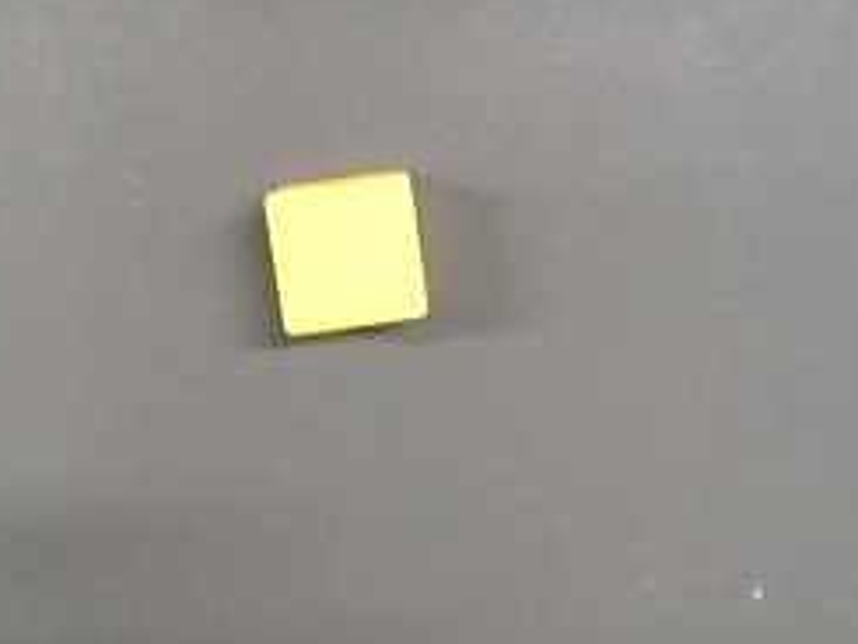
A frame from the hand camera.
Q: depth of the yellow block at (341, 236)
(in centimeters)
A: about 46.7 cm
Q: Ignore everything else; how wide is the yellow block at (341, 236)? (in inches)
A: about 2.0 in
